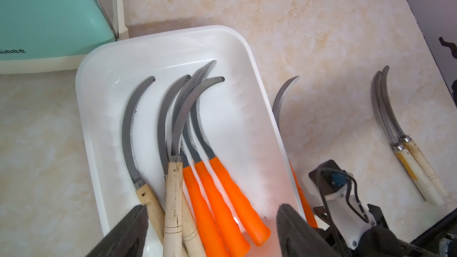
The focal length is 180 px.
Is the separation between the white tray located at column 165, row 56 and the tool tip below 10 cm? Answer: no
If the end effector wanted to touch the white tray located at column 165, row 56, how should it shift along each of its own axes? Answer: 7.2 cm left, then 3.1 cm up, then 24.0 cm forward
